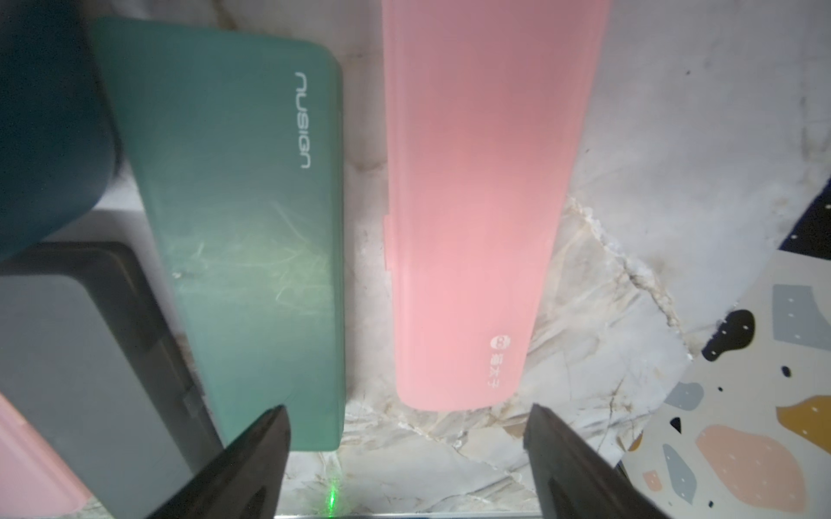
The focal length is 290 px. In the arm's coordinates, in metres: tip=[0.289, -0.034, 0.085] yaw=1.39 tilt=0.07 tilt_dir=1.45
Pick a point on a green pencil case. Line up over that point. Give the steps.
Green pencil case: pixel (226, 105)
Spot straight below the gripper: (403, 315)
Gap right in the picture ≈ -0.057 m
Gap up in the picture ≈ 0.086 m
Picture right, in the arm's axes = (cos(yaw), sin(yaw)) = (cos(1.39), sin(1.39)) = (0.180, 0.984)
Picture up, in the arm's axes = (-sin(yaw), cos(yaw)) = (-0.984, 0.180)
Move = gap right × picture right + gap up × picture up = -0.057 × (0.180, 0.984) + 0.086 × (-0.984, 0.180) = (-0.095, -0.041) m
New position = tip + move = (0.289, -0.034) + (-0.095, -0.041) = (0.194, -0.075) m
Length of the move = √((-0.095)² + (-0.041)²) = 0.103 m
Lined up to begin with (within 0.02 m)? 0.103 ≥ 0.02, so no
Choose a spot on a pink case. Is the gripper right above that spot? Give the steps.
Pink case: pixel (489, 65)
Spot straight below the gripper: (403, 315)
Gap right in the picture ≈ 0.029 m
Gap up in the picture ≈ 0.099 m
Picture right, in the arm's axes = (cos(yaw), sin(yaw)) = (cos(1.39), sin(1.39)) = (0.180, 0.984)
Picture up, in the arm's axes = (-sin(yaw), cos(yaw)) = (-0.984, 0.180)
Move = gap right × picture right + gap up × picture up = 0.029 × (0.180, 0.984) + 0.099 × (-0.984, 0.180) = (-0.092, 0.046) m
New position = tip + move = (0.289, -0.034) + (-0.092, 0.046) = (0.197, 0.012) m
Length of the move = √((-0.092)² + 0.046²) = 0.103 m
Lined up (within 0.02 m)? 0.103 ≥ 0.02, so no
